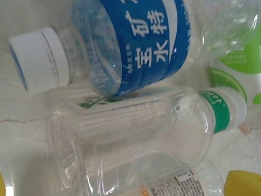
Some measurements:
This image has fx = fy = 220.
Q1. Kindly provide the distance between the blue-label bottle at (127, 36) and the spot at (21, 165).
A1. roughly 11.2 centimeters

Q2. Find the distance between the spot at (25, 51) and the spot at (97, 107).
A2. roughly 4.7 centimeters

Q3. Taking depth into account, what's the distance between the spot at (99, 99) and the spot at (205, 99)?
A3. roughly 8.3 centimeters

Q4. Estimate the camera's range to the blue-label bottle at (127, 36).
A4. roughly 10.1 centimeters

Q5. If you measured from the camera, would the spot at (97, 107) or the spot at (205, 99) be closer?
A5. the spot at (97, 107)

Q6. Compare the spot at (32, 37) with the spot at (99, 99): which one is closer to the camera?
A6. the spot at (32, 37)

Q7. Give me the depth of the spot at (25, 51).
A7. roughly 9.4 centimeters

